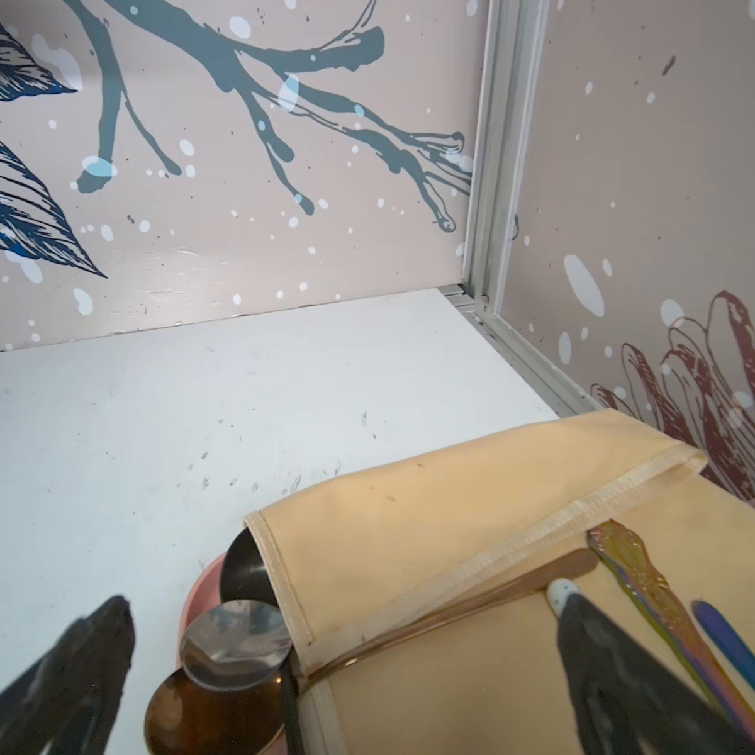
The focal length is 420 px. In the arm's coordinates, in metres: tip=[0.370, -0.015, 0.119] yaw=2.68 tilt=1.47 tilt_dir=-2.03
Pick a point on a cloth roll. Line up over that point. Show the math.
Cloth roll: at (453, 523)
Going straight down, the gripper lands: below the picture
Gap right in the picture ~ 0.056 m
Gap up in the picture ~ 0.094 m
Picture right, in the arm's axes = (cos(yaw), sin(yaw)) = (cos(2.68), sin(2.68)) = (-0.895, 0.445)
Picture up, in the arm's axes = (-sin(yaw), cos(yaw)) = (-0.445, -0.895)
Move = gap right * picture right + gap up * picture up = 0.056 * (-0.895, 0.445) + 0.094 * (-0.445, -0.895) = (-0.092, -0.059) m
Target = tip + move = (0.370, -0.015) + (-0.092, -0.059) = (0.278, -0.074) m
Distance to move = sqrt((-0.092)**2 + (-0.059)**2) = 0.109 m
Lined up already (within 0.02 m)? 0.109 >= 0.02, so no
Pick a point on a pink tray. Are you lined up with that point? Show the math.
Pink tray: at (202, 589)
Going straight down, the gripper lands: below the picture
Gap right in the picture ~ -0.068 m
Gap up in the picture ~ 0.065 m
Picture right, in the arm's axes = (cos(yaw), sin(yaw)) = (cos(2.68), sin(2.68)) = (-0.895, 0.445)
Picture up, in the arm's axes = (-sin(yaw), cos(yaw)) = (-0.445, -0.895)
Move = gap right * picture right + gap up * picture up = -0.068 * (-0.895, 0.445) + 0.065 * (-0.445, -0.895) = (0.032, -0.088) m
Target = tip + move = (0.370, -0.015) + (0.032, -0.088) = (0.402, -0.103) m
Distance to move = sqrt(0.032**2 + (-0.088)**2) = 0.094 m
Lined up (within 0.02 m)? 0.094 >= 0.02, so no
